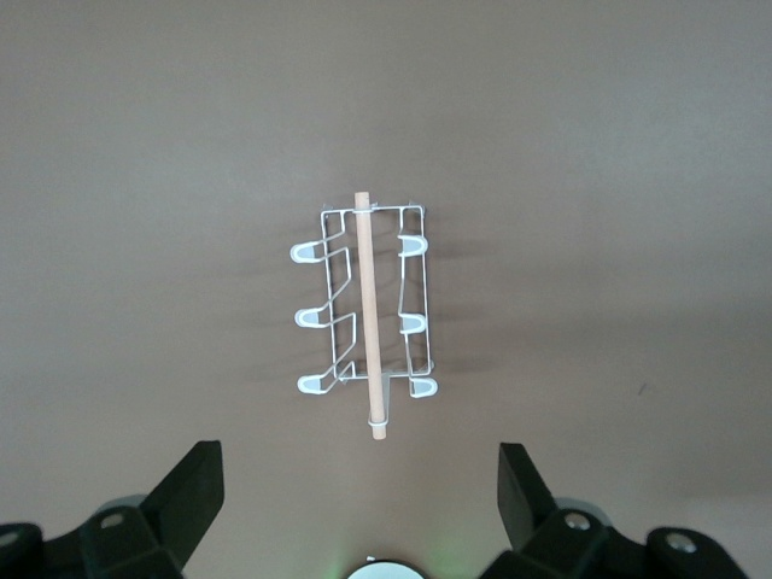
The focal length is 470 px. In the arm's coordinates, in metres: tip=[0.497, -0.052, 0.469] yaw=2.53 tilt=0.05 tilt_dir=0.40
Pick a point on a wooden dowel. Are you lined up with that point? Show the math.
Wooden dowel: at (363, 198)
Where the gripper would land: (392, 295)
Gap right in the picture ≈ -0.020 m
Gap up in the picture ≈ 0.115 m
Picture right, in the arm's axes = (cos(yaw), sin(yaw)) = (cos(2.53), sin(2.53)) = (-0.819, 0.574)
Picture up, in the arm's axes = (-sin(yaw), cos(yaw)) = (-0.574, -0.819)
Move = gap right × picture right + gap up × picture up = -0.020 × (-0.819, 0.574) + 0.115 × (-0.574, -0.819) = (-0.050, -0.106) m
New position = tip + move = (0.497, -0.052) + (-0.050, -0.106) = (0.447, -0.158) m
Distance to move = √((-0.050)² + (-0.106)²) = 0.117 m
Lined up (within 0.02 m)? 0.117 ≥ 0.02, so no
